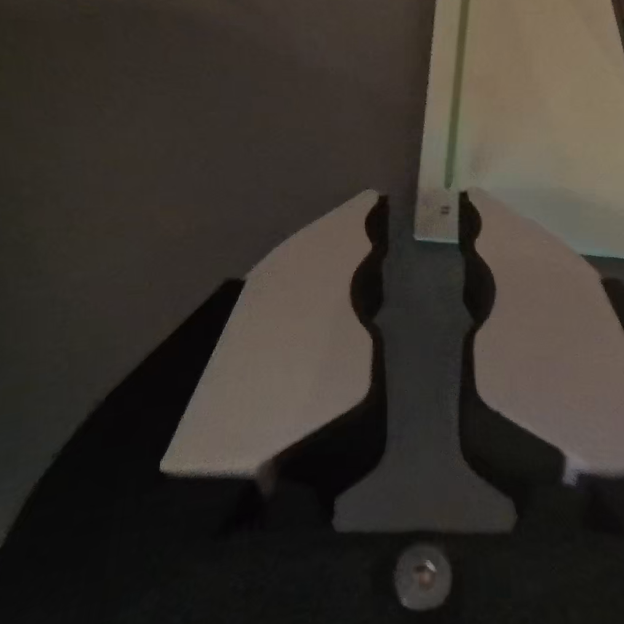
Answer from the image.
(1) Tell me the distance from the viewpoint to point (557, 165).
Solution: 13.0 cm.
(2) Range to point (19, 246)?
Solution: 17.8 cm.
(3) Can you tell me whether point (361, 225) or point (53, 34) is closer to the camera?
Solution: Point (361, 225).
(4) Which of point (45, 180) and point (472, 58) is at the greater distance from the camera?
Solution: Point (45, 180).
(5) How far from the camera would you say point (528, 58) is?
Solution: 12.2 cm.
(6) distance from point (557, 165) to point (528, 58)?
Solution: 3.2 cm.
